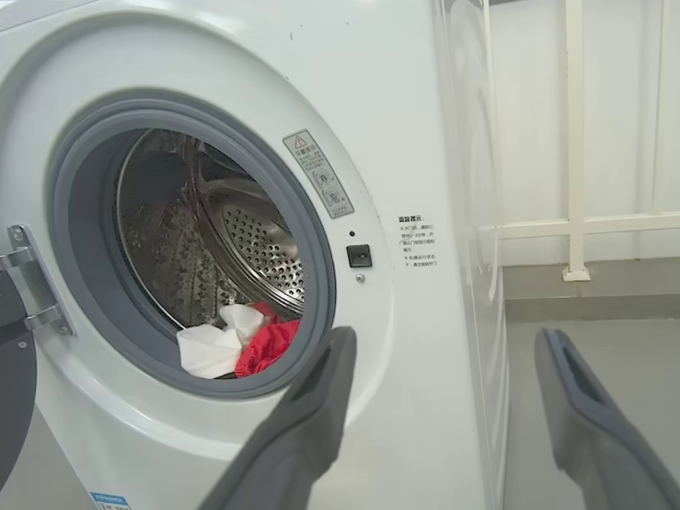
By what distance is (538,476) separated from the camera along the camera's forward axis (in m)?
0.63

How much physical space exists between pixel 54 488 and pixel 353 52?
971mm

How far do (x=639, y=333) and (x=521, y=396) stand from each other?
37.3 centimetres

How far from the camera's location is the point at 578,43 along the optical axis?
2.710ft

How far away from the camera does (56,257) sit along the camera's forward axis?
1.791 feet

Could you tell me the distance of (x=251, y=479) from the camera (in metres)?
0.07

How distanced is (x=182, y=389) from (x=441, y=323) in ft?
1.08

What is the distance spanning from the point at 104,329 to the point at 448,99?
18.08 inches

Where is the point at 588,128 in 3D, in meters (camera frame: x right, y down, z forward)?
(0.572, -0.298, 0.965)

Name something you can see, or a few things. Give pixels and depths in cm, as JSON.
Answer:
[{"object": "white washing machine", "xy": [395, 84], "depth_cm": 33.3}, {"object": "white railing", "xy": [665, 219], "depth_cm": 93.2}]

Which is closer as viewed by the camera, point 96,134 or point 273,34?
point 273,34

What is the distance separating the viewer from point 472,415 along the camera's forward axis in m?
0.41

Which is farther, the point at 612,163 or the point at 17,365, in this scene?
the point at 612,163

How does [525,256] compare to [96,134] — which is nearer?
[96,134]

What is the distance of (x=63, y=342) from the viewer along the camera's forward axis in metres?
0.60

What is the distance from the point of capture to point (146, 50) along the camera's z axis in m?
0.42

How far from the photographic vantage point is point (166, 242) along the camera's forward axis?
2.528 ft

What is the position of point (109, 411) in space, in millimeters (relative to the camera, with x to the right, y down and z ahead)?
(-272, 187, 592)
